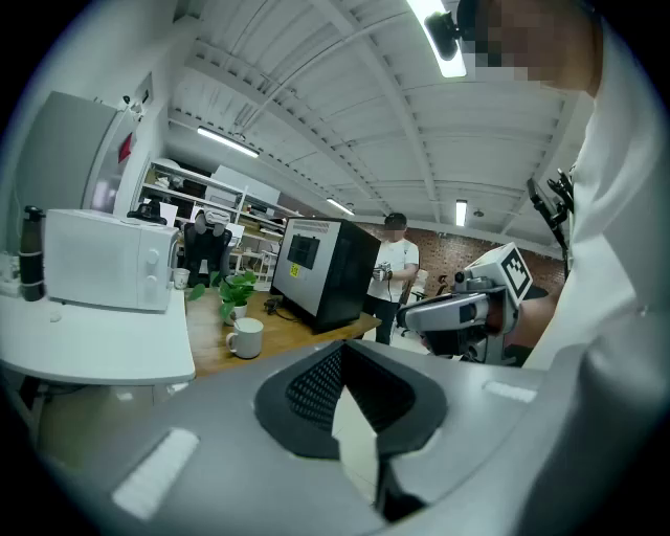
which of point 419,290 and point 367,165 does the camera see from farther away
=> point 419,290
which of point 236,191 and point 366,315 does the camera see from farther away
=> point 236,191
which of point 217,141 and point 466,243 does the camera see from farther away
=> point 466,243
How far is point 419,290 to point 236,191? [m]
=> 4.63
So how far away from us is point 213,183 in this picture? [m]
=> 2.42
